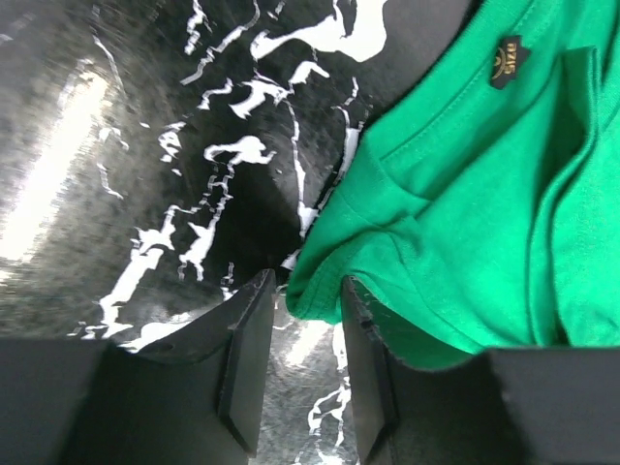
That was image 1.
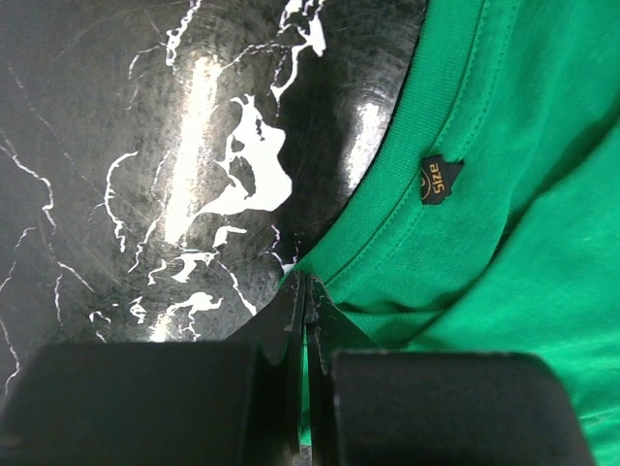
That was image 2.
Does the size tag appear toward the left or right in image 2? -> right
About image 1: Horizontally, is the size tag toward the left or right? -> right
